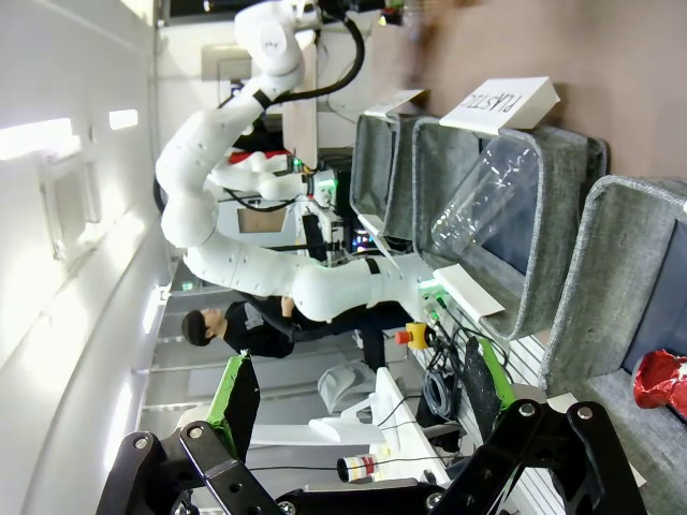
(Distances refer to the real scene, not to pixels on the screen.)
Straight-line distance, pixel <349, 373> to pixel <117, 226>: 256cm.
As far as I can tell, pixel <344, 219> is 208cm from the camera.
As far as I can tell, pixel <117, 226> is 334cm from the camera.
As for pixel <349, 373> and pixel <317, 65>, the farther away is pixel <349, 373>.
